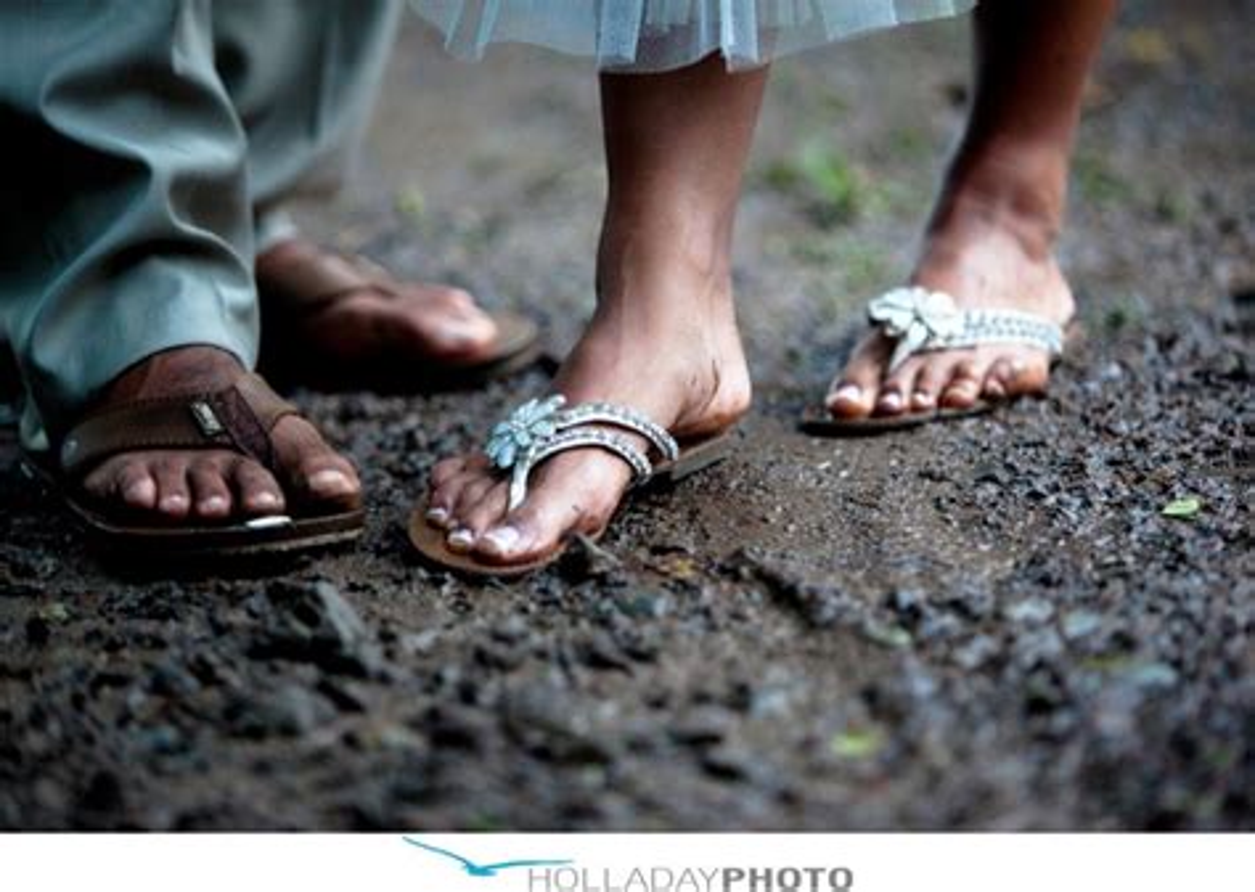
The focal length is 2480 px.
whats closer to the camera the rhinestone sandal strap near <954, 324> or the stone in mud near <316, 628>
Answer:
stone in mud
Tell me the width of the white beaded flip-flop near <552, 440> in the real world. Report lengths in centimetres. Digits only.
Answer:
7.6
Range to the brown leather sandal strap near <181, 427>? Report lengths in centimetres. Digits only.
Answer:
126.3
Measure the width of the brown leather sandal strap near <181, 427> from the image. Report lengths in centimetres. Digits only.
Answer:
2.6
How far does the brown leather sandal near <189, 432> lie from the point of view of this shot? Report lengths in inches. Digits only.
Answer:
49.6
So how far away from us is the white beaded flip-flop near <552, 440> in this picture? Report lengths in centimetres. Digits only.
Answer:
125.5
